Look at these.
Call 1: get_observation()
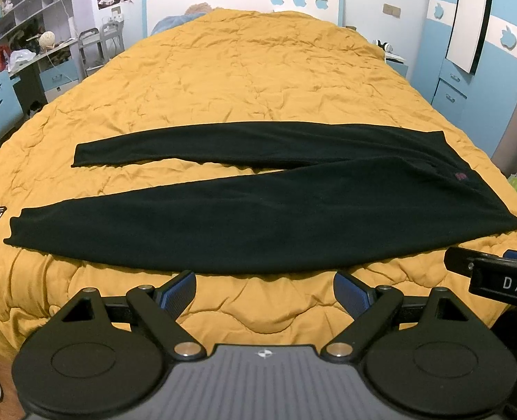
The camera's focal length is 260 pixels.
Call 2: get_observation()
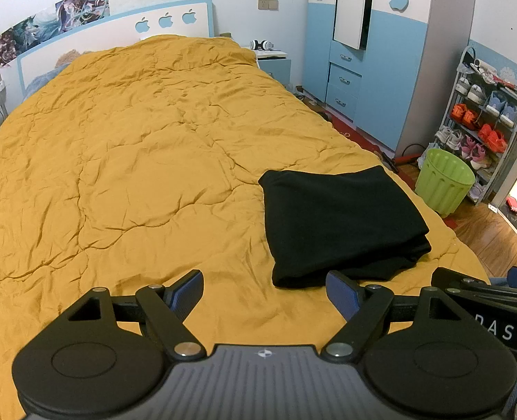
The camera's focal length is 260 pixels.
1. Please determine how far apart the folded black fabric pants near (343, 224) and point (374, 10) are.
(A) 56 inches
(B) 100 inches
(A)
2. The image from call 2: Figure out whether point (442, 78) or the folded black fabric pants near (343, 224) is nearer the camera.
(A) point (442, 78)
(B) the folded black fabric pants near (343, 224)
(B)
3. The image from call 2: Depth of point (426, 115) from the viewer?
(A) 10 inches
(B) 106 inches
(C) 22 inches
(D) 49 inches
(D)
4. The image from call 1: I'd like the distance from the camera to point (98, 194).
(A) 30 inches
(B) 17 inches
(B)
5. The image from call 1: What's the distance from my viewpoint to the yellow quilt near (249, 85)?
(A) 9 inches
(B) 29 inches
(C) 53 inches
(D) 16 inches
(B)
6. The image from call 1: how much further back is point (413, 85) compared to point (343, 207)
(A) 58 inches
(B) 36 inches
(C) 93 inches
(A)
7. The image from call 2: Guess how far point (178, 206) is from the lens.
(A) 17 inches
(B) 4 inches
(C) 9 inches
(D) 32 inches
(A)
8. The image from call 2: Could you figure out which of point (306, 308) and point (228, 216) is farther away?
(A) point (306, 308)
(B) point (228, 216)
(B)
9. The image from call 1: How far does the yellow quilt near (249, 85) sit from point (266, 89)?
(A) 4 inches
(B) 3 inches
(B)
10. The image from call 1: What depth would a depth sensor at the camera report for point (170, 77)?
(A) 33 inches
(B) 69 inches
(A)
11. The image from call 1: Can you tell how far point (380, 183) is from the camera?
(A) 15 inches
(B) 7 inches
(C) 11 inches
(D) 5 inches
(A)
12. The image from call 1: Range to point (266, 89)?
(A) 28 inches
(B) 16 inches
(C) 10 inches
(A)
